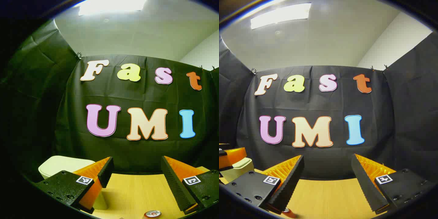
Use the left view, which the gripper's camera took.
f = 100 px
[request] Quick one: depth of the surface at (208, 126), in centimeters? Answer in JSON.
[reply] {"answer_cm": 48.8}
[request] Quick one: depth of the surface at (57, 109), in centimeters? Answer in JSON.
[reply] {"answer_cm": 90.7}
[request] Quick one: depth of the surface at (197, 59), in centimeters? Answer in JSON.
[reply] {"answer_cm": 88.3}
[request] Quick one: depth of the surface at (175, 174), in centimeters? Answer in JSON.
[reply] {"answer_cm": 6.2}
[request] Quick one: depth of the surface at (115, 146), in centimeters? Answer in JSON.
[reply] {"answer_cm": 74.7}
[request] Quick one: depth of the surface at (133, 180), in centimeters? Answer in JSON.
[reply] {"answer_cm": 47.3}
